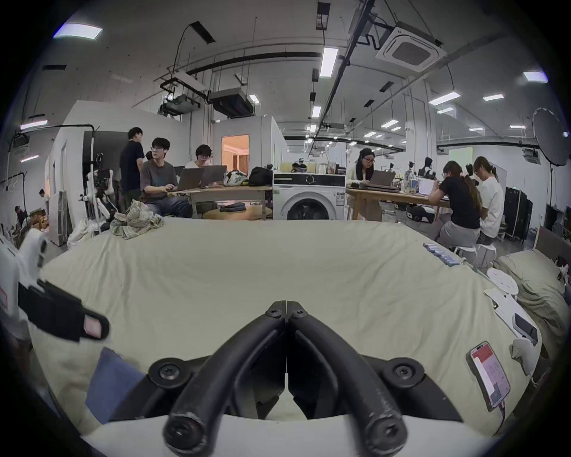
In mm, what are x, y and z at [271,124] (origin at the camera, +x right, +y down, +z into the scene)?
(-511, -3780, 5409)

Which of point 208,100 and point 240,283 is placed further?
point 208,100

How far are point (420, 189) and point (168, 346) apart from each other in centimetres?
207.4

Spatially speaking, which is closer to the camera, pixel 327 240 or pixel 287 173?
pixel 327 240

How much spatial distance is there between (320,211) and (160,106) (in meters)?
6.237

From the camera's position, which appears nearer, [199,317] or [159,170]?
[199,317]

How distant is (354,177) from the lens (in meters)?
1.926

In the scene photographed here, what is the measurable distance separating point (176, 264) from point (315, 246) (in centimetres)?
48.2

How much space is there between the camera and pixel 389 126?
5638 millimetres

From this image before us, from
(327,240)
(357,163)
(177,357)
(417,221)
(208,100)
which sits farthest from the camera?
(208,100)

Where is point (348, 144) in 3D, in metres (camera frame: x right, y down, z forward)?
(2.921, -3.893, 6.890)

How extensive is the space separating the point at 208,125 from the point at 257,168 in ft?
18.327

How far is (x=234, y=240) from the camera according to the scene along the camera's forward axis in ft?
2.180

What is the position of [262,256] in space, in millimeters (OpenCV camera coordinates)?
(-73, 89, 540)

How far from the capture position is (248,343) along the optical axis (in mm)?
62

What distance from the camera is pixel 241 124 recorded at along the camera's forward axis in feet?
17.510

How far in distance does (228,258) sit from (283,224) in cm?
46.2

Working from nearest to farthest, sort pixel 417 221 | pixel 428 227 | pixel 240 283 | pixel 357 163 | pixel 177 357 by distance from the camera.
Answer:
pixel 177 357 → pixel 240 283 → pixel 357 163 → pixel 428 227 → pixel 417 221

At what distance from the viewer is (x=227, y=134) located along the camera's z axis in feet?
17.866

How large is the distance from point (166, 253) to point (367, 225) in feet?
3.192

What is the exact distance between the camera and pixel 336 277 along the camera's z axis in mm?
421

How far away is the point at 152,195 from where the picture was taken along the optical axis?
134.0 cm

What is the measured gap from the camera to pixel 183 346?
20.5 centimetres
